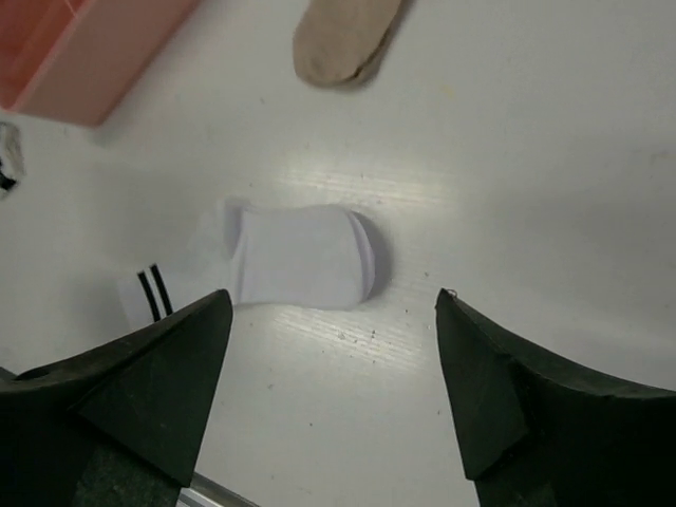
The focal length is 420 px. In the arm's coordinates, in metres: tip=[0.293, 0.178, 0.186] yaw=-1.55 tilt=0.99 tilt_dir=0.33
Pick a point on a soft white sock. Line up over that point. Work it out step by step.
Soft white sock: pixel (303, 256)
Where the gripper would land: (442, 287)
Error right in the picture ≈ -0.117 m
Error up in the picture ≈ 0.023 m
Picture right, in the arm's axes = (cos(yaw), sin(yaw)) = (cos(-1.55), sin(-1.55)) = (0.021, -1.000)
Picture up, in the arm's axes = (-sin(yaw), cos(yaw)) = (1.000, 0.021)
Move = error right × picture right + error up × picture up = -0.117 × (0.021, -1.000) + 0.023 × (1.000, 0.021) = (0.021, 0.117) m
Target = tip + move = (0.293, 0.178) + (0.021, 0.117) = (0.314, 0.295) m
Length of the move = √(0.021² + 0.117²) = 0.119 m
Lined up before moving (within 0.02 m)? 0.119 ≥ 0.02, so no
